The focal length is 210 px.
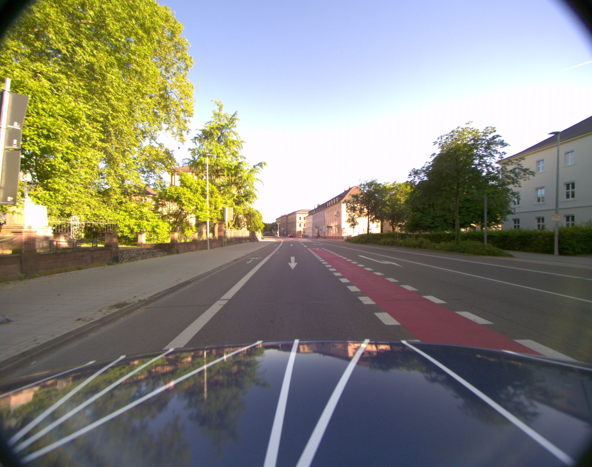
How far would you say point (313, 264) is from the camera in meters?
10.9

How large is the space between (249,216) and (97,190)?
21.5 meters

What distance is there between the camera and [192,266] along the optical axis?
400 inches

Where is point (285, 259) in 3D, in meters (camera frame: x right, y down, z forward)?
(-0.72, 1.51, 13.10)

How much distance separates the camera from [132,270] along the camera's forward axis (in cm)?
876

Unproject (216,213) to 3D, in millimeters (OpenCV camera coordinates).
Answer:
(-8480, -2359, 21787)

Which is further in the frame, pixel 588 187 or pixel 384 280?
pixel 588 187

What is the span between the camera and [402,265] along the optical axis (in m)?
10.0

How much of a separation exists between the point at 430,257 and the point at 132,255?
18.0 meters

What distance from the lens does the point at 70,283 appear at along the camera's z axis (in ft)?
21.4

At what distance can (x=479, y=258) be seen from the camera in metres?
14.1

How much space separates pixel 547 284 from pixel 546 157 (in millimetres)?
36013

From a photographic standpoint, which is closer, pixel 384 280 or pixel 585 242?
pixel 384 280

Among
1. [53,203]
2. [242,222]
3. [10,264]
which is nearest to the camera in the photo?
[10,264]

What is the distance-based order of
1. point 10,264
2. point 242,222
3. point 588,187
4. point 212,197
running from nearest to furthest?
point 10,264 < point 212,197 < point 588,187 < point 242,222

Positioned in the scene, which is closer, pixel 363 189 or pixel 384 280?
pixel 384 280

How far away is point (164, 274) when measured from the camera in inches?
325

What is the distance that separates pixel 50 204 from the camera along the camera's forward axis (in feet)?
21.9

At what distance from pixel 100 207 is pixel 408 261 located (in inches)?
1389

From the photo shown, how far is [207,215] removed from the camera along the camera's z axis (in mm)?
17655

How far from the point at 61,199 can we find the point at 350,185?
69902 mm

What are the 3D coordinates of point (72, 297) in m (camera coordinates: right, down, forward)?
(-5.64, 1.55, 5.21)

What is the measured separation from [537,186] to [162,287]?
4512 cm
